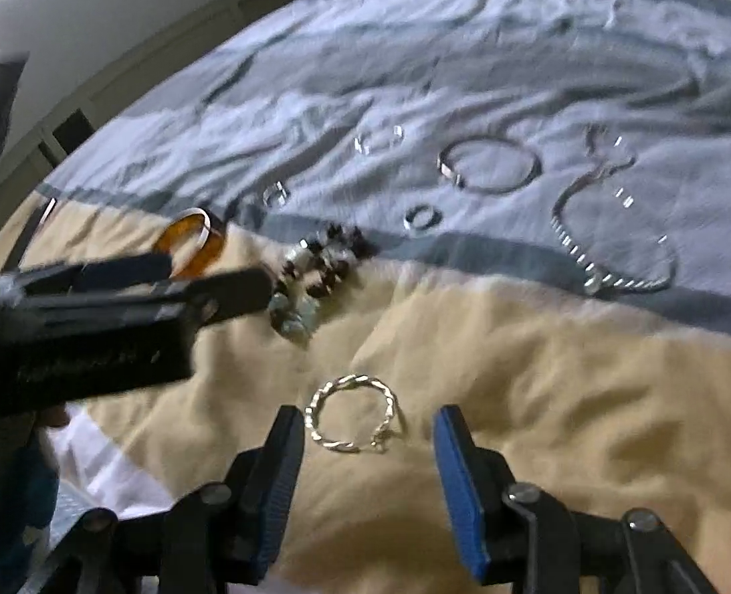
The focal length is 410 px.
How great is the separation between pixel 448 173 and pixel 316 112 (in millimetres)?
182

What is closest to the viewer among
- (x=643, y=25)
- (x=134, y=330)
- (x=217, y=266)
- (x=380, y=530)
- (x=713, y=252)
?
(x=134, y=330)

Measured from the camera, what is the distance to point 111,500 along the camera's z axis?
0.571ft

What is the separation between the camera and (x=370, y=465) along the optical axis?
14.9 centimetres

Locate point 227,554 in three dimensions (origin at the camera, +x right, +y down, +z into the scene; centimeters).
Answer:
(-2.5, 4.6, 6.1)

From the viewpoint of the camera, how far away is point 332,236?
25.2cm

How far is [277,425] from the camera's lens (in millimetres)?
104

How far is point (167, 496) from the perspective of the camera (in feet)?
0.553

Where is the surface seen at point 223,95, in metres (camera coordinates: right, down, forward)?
(-0.200, -0.286, 0.508)

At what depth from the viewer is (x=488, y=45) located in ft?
1.279

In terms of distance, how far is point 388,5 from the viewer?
0.639 m

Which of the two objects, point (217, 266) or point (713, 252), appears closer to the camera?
point (713, 252)

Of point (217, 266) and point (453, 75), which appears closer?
point (217, 266)

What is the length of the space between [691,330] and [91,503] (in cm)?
33.3

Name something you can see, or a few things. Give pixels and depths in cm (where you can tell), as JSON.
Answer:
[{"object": "twisted silver bracelet", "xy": [354, 414]}, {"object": "duvet", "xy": [577, 367], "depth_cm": 15.4}]

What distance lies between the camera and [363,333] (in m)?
0.204

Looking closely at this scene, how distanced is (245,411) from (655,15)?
2.500ft

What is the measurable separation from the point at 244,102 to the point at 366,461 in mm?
459
